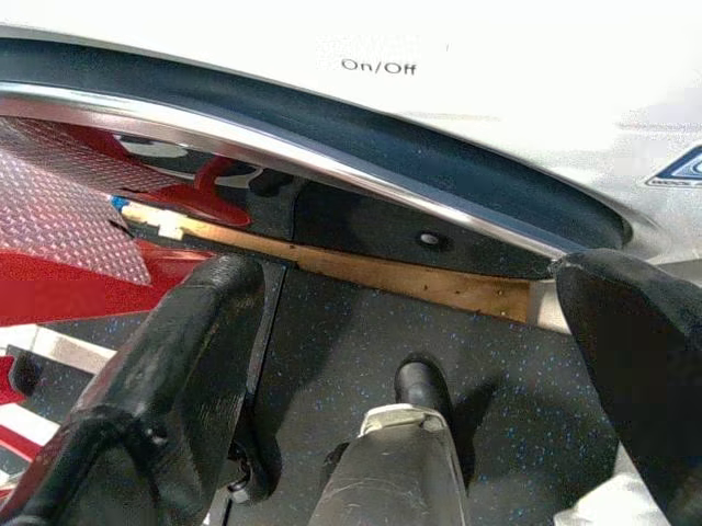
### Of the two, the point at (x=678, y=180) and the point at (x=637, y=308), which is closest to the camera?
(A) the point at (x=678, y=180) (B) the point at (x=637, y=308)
B

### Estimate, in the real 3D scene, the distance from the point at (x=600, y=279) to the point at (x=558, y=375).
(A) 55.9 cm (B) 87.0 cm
A

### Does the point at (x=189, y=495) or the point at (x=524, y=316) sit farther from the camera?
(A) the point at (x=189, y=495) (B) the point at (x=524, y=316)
B

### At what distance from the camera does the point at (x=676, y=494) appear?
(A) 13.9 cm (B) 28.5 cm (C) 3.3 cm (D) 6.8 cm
D

